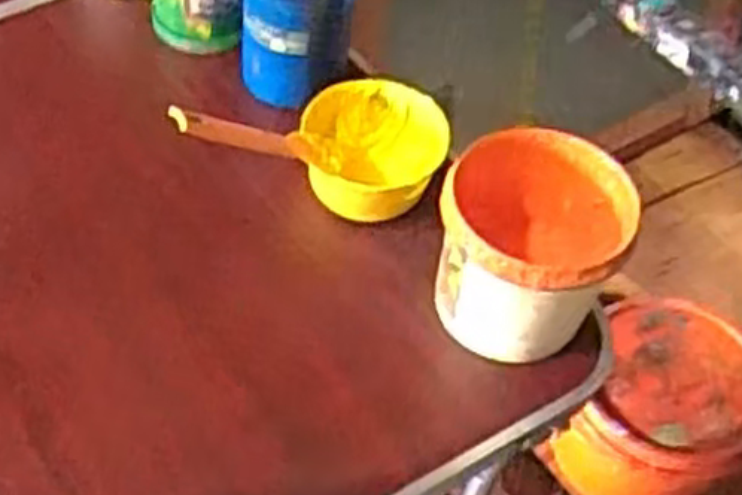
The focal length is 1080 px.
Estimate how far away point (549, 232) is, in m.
0.720
